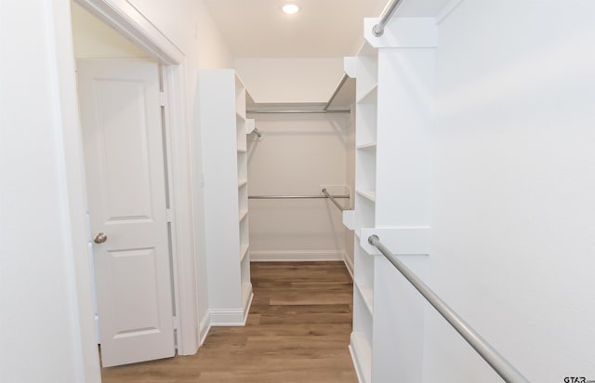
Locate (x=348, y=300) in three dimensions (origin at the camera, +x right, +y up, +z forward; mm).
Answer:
(519, -1119, 2861)

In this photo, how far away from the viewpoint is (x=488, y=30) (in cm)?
104

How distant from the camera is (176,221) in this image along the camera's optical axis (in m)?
1.93

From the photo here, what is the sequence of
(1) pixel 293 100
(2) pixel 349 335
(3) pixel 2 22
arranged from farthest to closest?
1. (1) pixel 293 100
2. (2) pixel 349 335
3. (3) pixel 2 22

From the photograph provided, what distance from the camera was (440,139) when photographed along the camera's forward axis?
4.58ft

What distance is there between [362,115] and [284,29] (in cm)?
156

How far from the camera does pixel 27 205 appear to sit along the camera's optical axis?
2.49 feet

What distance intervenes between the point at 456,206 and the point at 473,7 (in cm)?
82

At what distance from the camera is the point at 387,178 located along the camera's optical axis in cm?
149

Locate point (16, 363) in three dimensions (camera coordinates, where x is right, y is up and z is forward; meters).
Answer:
(-0.73, -0.45, 0.73)

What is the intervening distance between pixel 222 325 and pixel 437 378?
172 cm

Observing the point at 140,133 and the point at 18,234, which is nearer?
the point at 18,234

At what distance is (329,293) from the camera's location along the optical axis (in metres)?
3.02

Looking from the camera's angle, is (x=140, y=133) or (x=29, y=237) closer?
(x=29, y=237)

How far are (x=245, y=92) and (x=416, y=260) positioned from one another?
2.35 m

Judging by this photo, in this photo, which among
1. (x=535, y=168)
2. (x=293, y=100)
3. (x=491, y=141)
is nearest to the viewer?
(x=535, y=168)

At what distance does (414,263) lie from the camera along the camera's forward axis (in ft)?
5.02

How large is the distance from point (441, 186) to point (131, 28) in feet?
5.58

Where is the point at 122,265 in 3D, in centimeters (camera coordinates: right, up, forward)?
(-117, -49, 186)

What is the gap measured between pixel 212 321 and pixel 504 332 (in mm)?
2169

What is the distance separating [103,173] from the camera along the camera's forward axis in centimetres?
179

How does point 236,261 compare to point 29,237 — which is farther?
point 236,261

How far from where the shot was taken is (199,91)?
2225 mm
